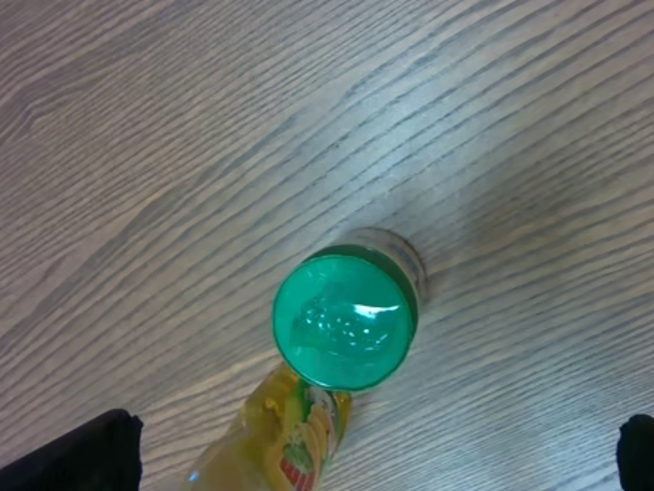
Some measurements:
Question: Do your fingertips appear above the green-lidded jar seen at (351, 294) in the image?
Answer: No.

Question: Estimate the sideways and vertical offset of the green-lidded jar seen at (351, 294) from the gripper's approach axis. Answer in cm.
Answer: To line the gripper up with the green-lidded jar seen at (351, 294) in its own frame, it should move 1.8cm to the left and 2.9cm down.

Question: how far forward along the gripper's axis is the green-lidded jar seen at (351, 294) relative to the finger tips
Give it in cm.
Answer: The forward distance from the fingertips along the gripper's pointing direction to the green-lidded jar seen at (351, 294) is 11.2cm.

